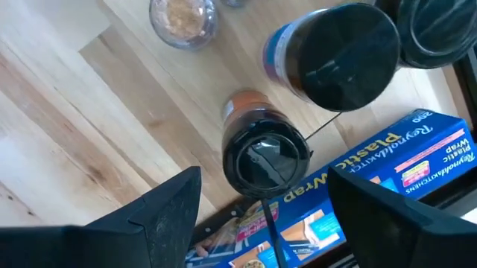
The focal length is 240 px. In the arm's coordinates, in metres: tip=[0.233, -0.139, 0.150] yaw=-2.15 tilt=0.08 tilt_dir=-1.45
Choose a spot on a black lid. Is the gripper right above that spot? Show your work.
Black lid: pixel (265, 161)
Spot straight below the gripper: (263, 165)
Gap right in the picture ≈ 0.001 m
Gap up in the picture ≈ 0.002 m
Picture right, in the arm's axes = (cos(yaw), sin(yaw)) = (cos(-2.15), sin(-2.15)) = (-0.547, -0.837)
Picture up, in the arm's axes = (-sin(yaw), cos(yaw)) = (0.837, -0.547)
Move = gap right × picture right + gap up × picture up = 0.001 × (-0.547, -0.837) + 0.002 × (0.837, -0.547) = (0.001, -0.002) m
Target = tip + move = (0.233, -0.139) + (0.001, -0.002) = (0.234, -0.141) m
Distance to move = √(0.001² + (-0.002)²) = 0.002 m
Lined up (within 0.02 m)? 0.002 < 0.02, so yes
